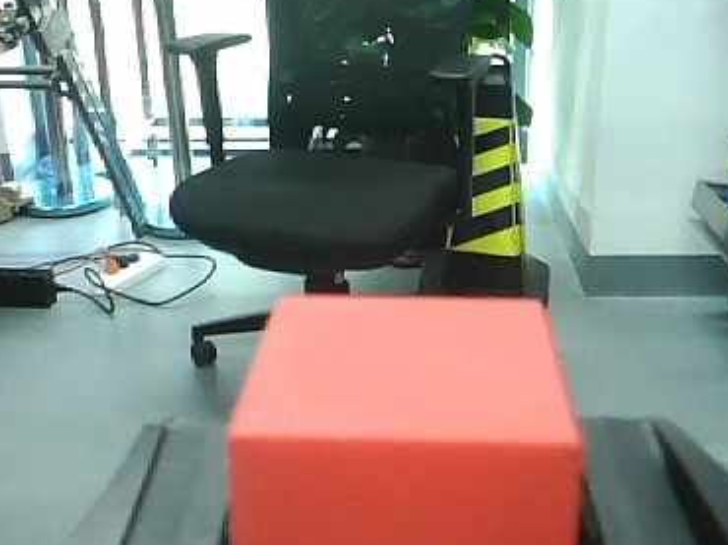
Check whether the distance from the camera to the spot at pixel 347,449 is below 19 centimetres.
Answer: Yes
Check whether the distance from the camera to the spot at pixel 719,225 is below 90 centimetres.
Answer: No
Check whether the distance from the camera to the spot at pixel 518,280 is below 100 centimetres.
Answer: No
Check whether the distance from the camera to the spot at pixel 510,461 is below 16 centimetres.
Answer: Yes
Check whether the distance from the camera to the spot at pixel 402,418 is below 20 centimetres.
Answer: Yes
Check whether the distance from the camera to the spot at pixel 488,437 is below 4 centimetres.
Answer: No
